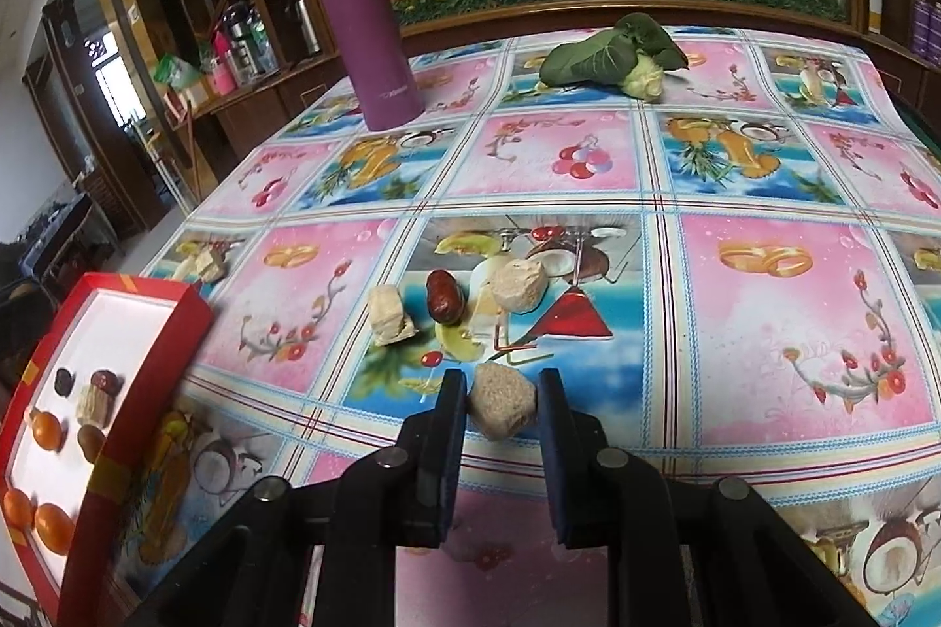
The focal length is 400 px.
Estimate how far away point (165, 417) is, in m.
0.170
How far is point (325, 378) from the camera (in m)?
0.173
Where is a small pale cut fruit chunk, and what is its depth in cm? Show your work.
Location: (501, 400)
Edge pixels: (502, 365), (502, 439)
Apparent size = 439 − 365 = 74 px
Real size ≈ 2.3 cm
Depth = focal length × real size / apparent size = 400 × 2.3 / 74 = 12.4 cm
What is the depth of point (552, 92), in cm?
36.5
